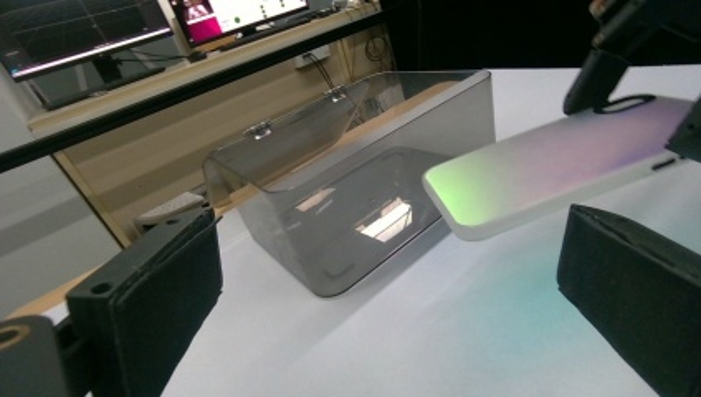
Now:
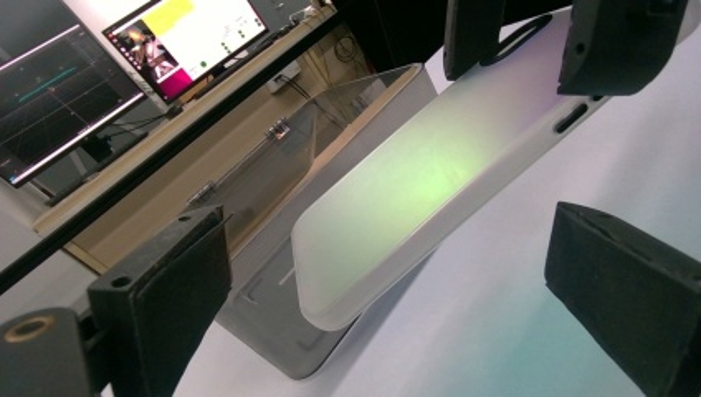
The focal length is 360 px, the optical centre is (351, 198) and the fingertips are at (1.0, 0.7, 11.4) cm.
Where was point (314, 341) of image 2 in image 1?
[340, 272]
